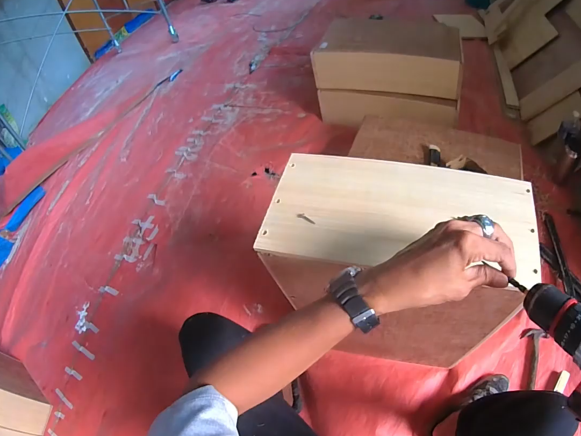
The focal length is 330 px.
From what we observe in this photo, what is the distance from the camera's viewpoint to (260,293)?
42.73 inches

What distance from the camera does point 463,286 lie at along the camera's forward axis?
0.284 metres

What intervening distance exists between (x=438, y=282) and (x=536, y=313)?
10.4 centimetres

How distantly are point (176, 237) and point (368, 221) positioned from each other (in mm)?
1068

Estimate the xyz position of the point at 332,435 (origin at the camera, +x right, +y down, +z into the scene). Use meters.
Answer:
(0.100, 0.607, 0.770)

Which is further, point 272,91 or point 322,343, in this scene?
point 272,91

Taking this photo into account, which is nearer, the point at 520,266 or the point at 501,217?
the point at 520,266

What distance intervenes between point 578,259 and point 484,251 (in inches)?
40.51

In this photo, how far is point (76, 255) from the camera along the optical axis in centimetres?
148.1

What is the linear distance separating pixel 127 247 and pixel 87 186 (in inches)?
28.07

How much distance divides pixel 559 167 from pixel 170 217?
5.573ft

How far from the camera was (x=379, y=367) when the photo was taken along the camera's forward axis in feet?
2.882

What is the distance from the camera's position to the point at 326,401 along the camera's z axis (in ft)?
2.770

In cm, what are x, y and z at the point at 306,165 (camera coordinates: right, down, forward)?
(2.6, -8.6, 53.6)

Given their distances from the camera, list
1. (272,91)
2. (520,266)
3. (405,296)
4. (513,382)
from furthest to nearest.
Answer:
1. (272,91)
2. (513,382)
3. (520,266)
4. (405,296)

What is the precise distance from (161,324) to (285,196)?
883 millimetres

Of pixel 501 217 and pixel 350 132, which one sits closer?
pixel 501 217

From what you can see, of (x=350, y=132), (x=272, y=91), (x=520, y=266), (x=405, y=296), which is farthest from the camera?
(x=272, y=91)

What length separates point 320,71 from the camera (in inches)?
52.46

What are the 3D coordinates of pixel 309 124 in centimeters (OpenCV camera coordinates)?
(8.3, -45.0, 155.1)

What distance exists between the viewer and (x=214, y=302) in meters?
1.090

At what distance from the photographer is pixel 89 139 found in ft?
6.811

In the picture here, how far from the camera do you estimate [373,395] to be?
82.3 centimetres
